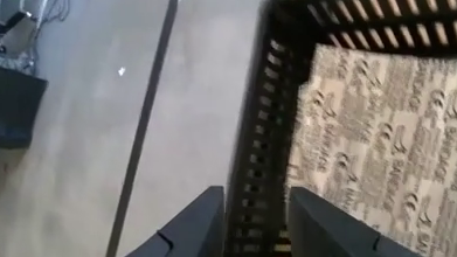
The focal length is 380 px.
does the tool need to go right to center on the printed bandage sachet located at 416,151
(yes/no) yes
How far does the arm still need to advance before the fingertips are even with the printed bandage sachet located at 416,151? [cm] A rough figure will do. 5 centimetres
